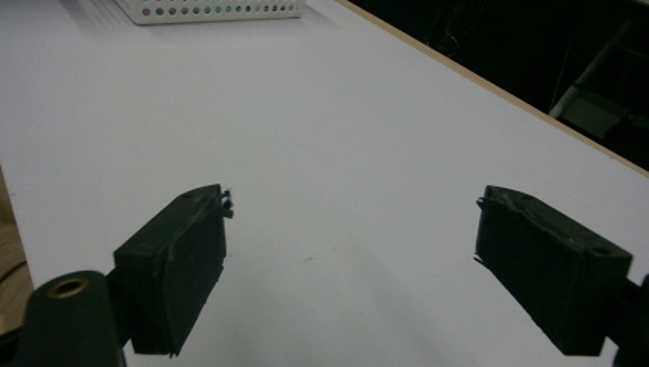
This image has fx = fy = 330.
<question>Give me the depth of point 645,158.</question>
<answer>Roughly 89.7 cm</answer>
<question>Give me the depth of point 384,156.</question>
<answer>Roughly 28.5 cm</answer>
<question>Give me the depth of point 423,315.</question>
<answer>Roughly 18.4 cm</answer>
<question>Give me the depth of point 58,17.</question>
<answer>Roughly 33.8 cm</answer>
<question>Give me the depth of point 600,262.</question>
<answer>Roughly 6.4 cm</answer>
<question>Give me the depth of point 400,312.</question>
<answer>Roughly 18.2 cm</answer>
